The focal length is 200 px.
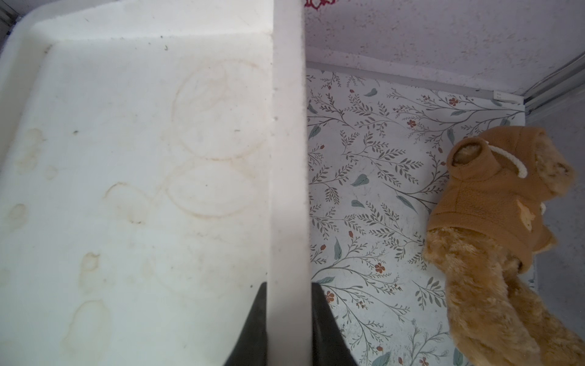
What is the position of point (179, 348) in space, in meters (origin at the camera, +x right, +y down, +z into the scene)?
(-0.053, 0.076, 0.098)

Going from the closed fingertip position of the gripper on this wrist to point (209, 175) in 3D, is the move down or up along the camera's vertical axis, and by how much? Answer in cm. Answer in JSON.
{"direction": "up", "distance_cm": 5.2}

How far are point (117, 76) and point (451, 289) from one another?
1.210 ft

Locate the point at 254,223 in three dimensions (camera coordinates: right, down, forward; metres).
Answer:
(-0.018, 0.020, 0.101)

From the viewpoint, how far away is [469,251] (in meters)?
0.242

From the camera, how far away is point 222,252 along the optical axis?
9.9 cm

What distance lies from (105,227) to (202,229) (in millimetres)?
57

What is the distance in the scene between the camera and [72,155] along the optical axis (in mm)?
121

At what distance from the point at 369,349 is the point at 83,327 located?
0.337 m

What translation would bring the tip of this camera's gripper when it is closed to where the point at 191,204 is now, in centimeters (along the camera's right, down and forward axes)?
(-5.3, -3.8, 1.3)

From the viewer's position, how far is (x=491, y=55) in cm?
35.4

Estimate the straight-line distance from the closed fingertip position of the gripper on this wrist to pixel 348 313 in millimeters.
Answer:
272

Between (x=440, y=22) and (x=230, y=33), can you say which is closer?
(x=230, y=33)

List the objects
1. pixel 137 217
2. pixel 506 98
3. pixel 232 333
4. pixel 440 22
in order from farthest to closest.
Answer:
pixel 506 98 → pixel 440 22 → pixel 137 217 → pixel 232 333

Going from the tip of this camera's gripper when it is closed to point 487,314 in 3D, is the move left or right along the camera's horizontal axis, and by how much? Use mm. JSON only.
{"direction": "right", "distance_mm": 196}

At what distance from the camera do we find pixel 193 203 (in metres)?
0.108

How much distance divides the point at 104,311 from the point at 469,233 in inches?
13.67

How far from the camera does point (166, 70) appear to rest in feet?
0.433

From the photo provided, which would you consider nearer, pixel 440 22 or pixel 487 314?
pixel 487 314

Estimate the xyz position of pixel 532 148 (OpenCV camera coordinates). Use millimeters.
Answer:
(311, -37, 261)

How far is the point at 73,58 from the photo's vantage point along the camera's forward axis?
13.9cm

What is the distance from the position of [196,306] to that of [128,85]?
13.2 cm

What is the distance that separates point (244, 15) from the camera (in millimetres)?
123

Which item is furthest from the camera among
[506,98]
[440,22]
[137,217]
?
[506,98]

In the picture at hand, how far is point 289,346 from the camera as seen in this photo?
6.1cm

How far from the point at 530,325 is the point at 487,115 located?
0.316m

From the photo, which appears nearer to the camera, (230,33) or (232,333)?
(232,333)
